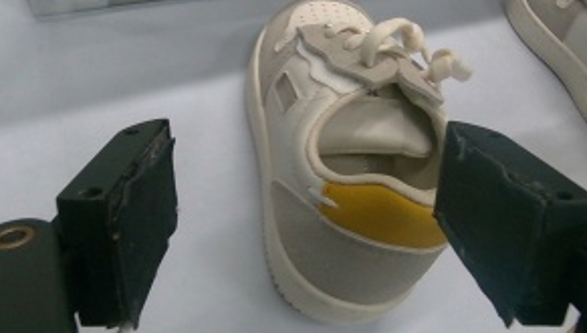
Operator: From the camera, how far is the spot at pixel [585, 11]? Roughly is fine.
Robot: 311 mm
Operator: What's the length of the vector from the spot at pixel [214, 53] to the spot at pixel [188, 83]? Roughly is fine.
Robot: 27 mm
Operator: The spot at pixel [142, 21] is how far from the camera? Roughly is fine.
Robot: 224 mm
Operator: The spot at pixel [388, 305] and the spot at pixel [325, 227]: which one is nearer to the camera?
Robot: The spot at pixel [325, 227]
